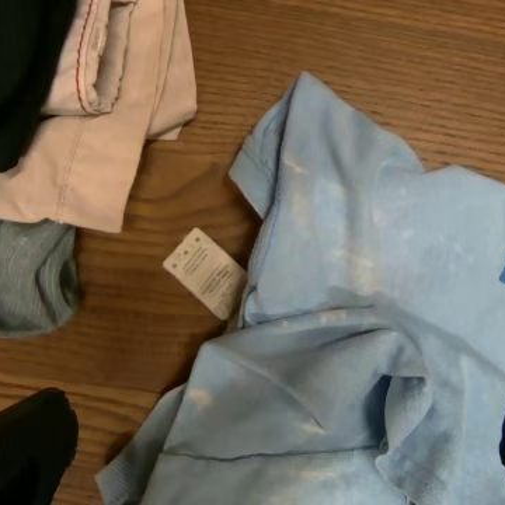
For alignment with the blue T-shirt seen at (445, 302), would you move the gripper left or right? right
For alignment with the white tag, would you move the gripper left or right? left
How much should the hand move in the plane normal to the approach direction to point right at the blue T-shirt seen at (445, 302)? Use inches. right 3.3, then down 2.2
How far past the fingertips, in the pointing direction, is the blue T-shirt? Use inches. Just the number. 5.3
